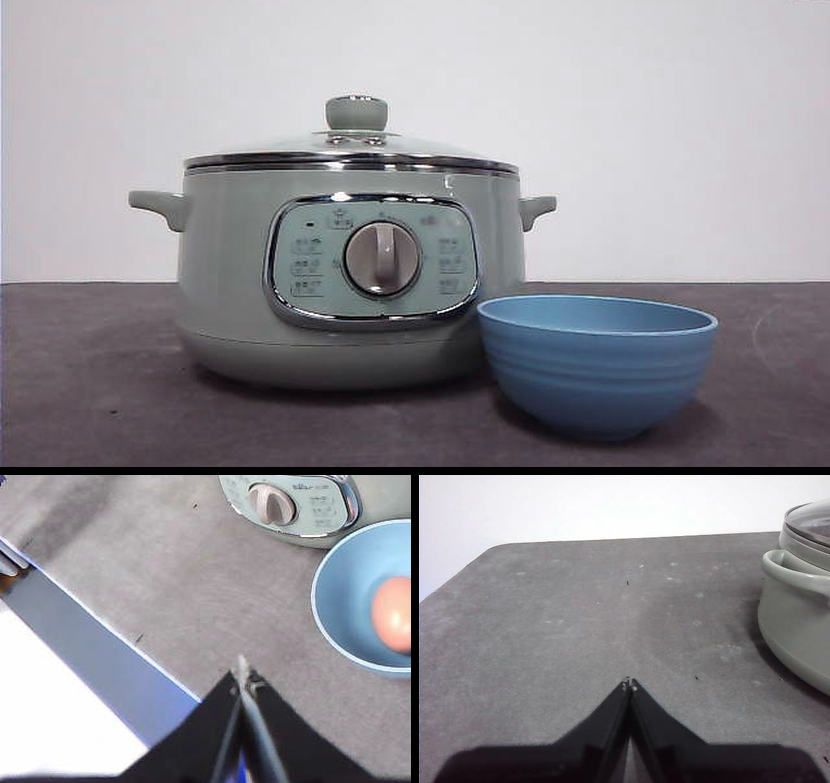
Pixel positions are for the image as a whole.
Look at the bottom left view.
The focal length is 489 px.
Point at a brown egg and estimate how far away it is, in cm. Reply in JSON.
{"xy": [402, 613], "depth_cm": 34.3}
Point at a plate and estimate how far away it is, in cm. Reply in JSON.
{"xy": [333, 588], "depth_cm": 37.0}
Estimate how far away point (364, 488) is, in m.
0.346
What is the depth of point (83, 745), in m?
0.413
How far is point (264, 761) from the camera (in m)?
0.093
